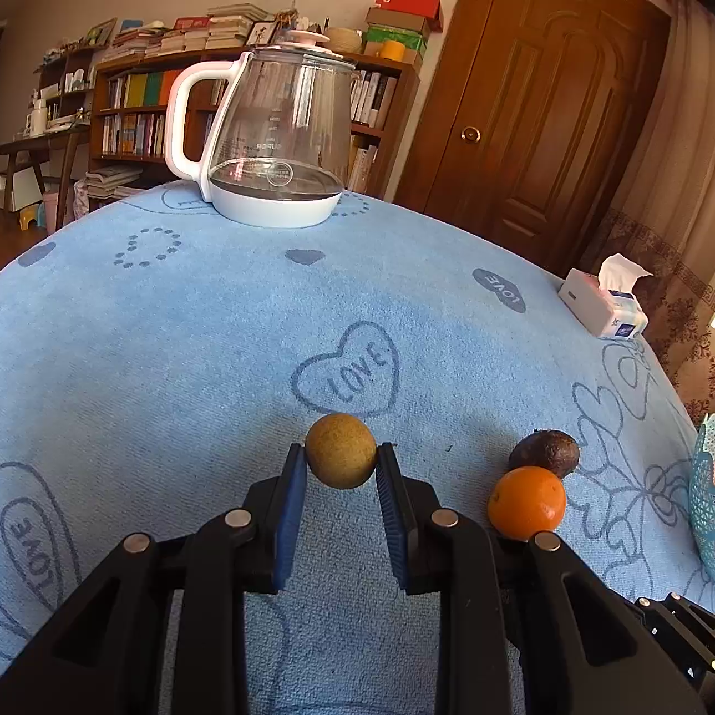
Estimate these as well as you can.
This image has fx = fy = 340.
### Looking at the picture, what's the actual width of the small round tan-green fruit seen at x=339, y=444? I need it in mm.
24

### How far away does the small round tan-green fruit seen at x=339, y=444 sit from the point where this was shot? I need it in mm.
112

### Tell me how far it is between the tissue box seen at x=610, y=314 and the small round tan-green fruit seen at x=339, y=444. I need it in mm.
390

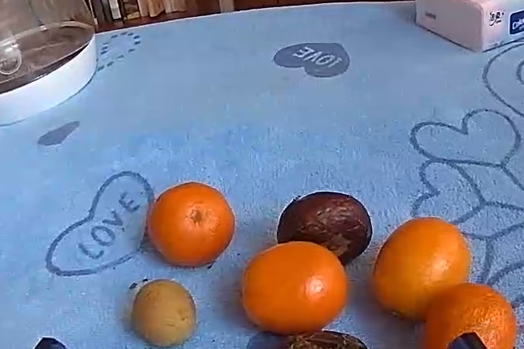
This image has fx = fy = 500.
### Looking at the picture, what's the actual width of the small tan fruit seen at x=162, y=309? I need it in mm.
26

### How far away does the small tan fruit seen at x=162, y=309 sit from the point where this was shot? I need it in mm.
191

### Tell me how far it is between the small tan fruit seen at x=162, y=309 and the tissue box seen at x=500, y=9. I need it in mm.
377

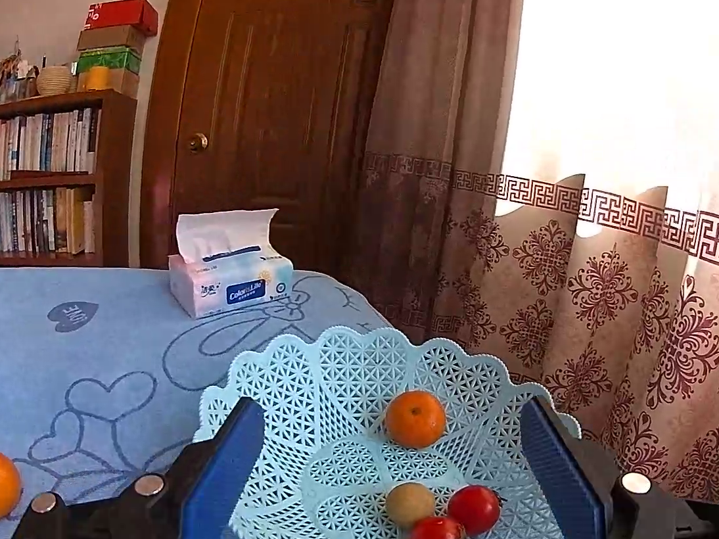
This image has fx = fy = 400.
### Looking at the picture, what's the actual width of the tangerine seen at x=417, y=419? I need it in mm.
40

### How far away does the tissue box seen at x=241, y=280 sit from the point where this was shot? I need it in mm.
417

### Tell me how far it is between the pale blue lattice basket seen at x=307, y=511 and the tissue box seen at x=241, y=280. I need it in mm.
281

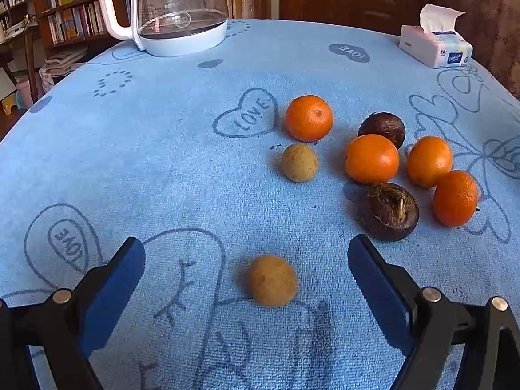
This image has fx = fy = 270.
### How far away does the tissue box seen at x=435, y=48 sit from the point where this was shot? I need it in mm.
334

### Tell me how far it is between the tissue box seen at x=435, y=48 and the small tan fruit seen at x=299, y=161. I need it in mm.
359

